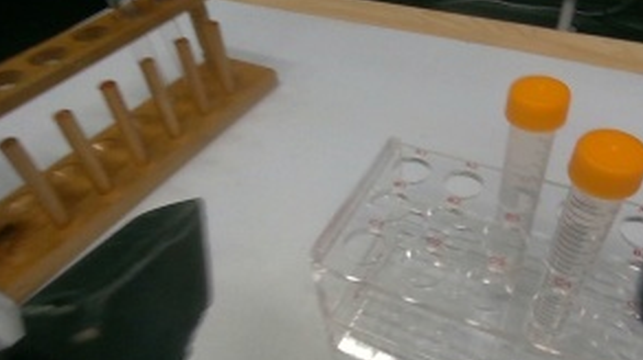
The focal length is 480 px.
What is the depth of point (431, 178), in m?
0.209
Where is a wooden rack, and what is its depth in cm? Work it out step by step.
Pixel: (18, 242)
Opposite edges: (39, 45), (131, 204)
Size in pixels = √((131 - 39)² + (204 - 45)²) = 184 px
Physical size ≈ 10.8 cm
Distance = focal length × physical size / size in pixels = 480 × 10.8 / 184 = 28.2 cm
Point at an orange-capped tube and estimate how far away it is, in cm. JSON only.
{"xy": [608, 163], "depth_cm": 13.6}
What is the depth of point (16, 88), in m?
0.251
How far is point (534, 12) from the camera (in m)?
1.853
